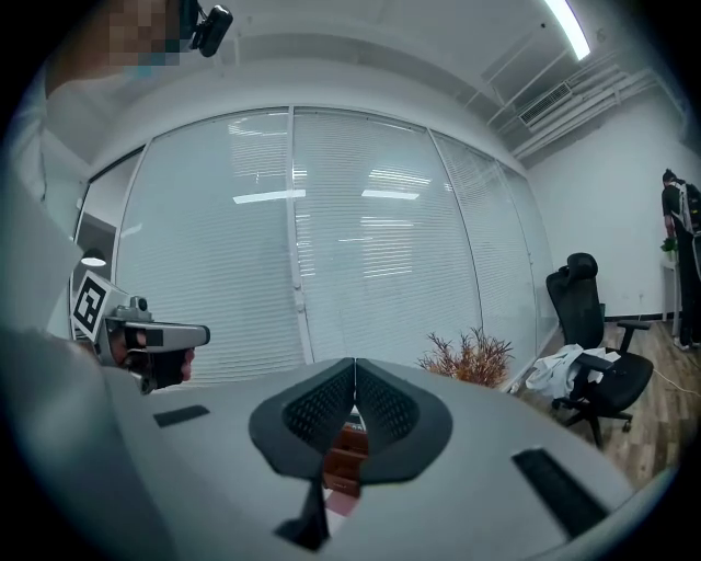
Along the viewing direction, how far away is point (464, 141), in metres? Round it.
Roughly 1.16 metres
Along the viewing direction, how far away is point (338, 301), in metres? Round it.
Roughly 0.73 metres
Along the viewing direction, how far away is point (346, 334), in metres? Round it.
Roughly 0.72 metres
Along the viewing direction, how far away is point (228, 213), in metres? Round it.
Roughly 0.63 metres
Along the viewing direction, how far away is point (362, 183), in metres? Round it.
Roughly 0.83 metres
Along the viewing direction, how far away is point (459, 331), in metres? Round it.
Roughly 0.88 metres
